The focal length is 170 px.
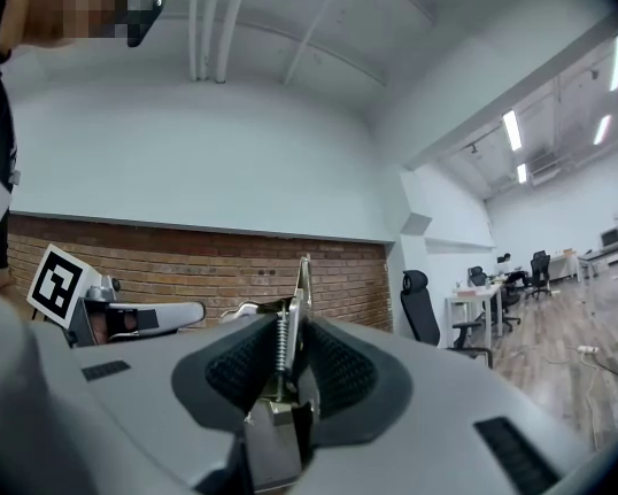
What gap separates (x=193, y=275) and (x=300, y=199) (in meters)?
0.816

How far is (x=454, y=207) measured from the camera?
2.512 metres

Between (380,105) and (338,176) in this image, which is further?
(380,105)

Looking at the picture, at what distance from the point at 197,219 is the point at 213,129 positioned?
0.689 metres

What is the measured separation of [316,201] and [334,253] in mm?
417

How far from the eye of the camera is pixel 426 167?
7.629ft

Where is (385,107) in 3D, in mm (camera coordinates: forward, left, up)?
(1525, -897, 1548)

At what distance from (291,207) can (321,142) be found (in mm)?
738

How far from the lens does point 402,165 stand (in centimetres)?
148.5

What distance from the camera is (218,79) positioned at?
3.225 ft

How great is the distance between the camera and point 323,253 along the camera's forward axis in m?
1.280

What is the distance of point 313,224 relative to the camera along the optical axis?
113.3 cm

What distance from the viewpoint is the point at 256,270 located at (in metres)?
1.038

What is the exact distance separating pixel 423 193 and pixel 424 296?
98.5 cm

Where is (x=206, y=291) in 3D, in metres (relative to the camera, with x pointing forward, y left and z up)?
(0.878, 0.575, -0.257)

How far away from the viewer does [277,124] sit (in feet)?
3.889

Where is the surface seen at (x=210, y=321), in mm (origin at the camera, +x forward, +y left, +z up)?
(854, 540, -423)

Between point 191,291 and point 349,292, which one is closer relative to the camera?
point 191,291

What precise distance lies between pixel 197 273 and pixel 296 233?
0.640 m

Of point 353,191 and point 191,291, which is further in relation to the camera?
point 353,191

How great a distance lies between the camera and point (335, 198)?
1.278 metres

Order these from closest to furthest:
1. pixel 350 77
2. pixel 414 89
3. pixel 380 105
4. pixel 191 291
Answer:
pixel 191 291, pixel 414 89, pixel 350 77, pixel 380 105

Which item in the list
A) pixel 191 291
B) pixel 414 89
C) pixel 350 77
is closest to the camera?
pixel 191 291
